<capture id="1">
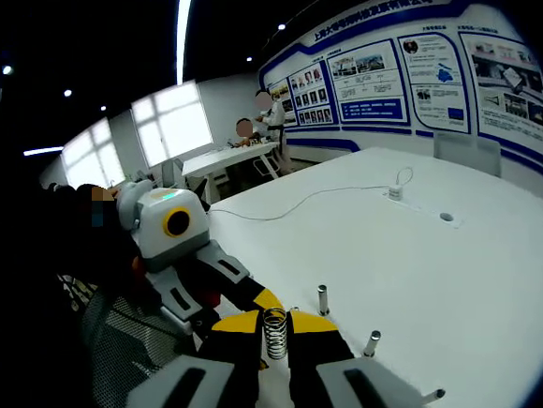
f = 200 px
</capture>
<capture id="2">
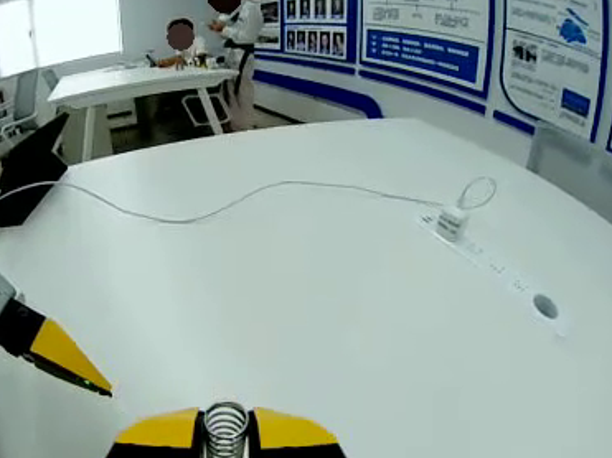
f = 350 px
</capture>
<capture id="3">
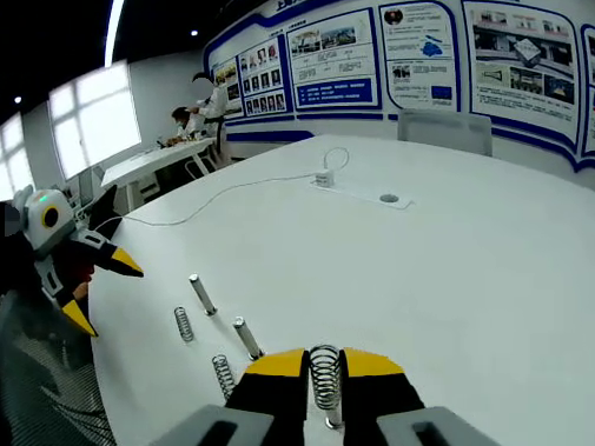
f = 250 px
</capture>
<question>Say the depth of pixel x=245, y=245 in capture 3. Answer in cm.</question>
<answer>41.8</answer>
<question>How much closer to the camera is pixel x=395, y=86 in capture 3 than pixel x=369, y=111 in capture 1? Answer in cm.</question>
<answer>29.6</answer>
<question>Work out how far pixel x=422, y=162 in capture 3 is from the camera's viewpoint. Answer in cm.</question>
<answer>68.2</answer>
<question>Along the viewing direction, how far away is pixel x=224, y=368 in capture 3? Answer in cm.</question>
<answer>21.4</answer>
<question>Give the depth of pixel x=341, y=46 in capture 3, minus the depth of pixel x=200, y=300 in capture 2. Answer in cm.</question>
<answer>171.3</answer>
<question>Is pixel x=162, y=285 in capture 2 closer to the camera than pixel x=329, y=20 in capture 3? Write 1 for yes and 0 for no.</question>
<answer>1</answer>
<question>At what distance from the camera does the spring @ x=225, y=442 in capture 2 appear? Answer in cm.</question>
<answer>10.3</answer>
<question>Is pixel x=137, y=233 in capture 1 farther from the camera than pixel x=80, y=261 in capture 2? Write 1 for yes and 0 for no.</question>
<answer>0</answer>
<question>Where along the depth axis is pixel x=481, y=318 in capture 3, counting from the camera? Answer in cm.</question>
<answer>20.2</answer>
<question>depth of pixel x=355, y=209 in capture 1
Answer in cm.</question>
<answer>49.7</answer>
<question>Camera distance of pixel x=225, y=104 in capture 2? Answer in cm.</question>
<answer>234.2</answer>
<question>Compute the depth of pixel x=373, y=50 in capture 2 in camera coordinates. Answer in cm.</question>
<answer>253.8</answer>
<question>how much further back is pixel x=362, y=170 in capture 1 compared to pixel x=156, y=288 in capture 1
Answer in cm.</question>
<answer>62.6</answer>
